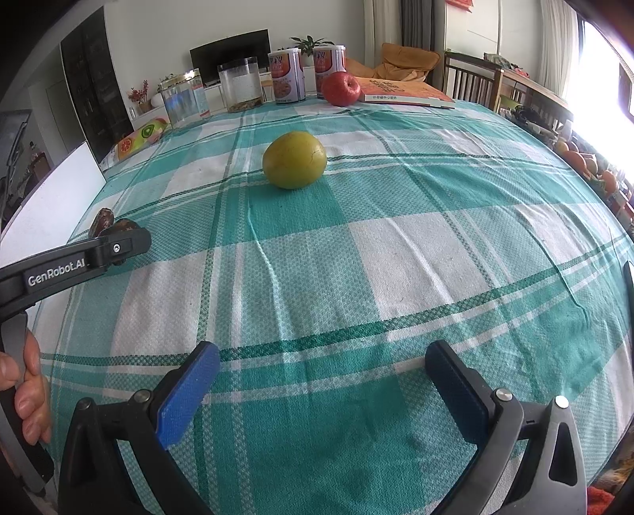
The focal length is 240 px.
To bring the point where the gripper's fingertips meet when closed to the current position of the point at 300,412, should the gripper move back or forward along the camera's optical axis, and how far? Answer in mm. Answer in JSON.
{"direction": "back", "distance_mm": 34}

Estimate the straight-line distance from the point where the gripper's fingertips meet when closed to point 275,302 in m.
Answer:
0.033

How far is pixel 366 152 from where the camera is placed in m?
0.232

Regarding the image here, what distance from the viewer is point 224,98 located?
1.262ft

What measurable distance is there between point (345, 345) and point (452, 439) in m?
0.072

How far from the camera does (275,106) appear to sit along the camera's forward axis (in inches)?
15.29

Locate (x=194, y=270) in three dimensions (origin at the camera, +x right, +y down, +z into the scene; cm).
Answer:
(-8.5, -0.1, 14.9)

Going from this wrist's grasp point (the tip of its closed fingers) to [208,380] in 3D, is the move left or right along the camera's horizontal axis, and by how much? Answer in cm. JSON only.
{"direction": "left", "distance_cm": 5.1}

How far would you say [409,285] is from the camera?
0.434 ft

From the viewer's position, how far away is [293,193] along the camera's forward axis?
19.3 centimetres

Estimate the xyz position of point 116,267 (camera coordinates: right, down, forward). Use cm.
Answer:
(-18.0, -0.4, 15.9)

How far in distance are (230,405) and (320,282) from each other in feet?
0.267

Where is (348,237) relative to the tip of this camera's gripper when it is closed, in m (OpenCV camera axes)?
(0.017, -0.060, 0.028)

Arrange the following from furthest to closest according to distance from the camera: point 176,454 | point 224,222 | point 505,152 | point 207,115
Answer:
point 207,115 > point 505,152 > point 224,222 > point 176,454

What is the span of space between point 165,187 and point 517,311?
34.9 centimetres

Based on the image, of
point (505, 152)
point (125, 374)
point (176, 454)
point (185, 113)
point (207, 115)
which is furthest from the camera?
point (207, 115)

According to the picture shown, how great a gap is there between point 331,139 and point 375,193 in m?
0.120

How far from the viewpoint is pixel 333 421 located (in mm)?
92

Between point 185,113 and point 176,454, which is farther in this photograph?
point 185,113

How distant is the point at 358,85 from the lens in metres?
0.329

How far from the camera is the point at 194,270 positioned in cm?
14.9

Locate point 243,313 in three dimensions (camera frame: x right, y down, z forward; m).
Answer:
(-0.042, 0.022, 0.128)

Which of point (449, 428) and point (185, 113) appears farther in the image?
point (185, 113)

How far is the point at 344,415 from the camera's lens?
9.4 centimetres

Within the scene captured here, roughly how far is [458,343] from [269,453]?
0.348 ft

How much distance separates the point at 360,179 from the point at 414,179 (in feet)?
0.163

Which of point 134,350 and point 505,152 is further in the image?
point 505,152
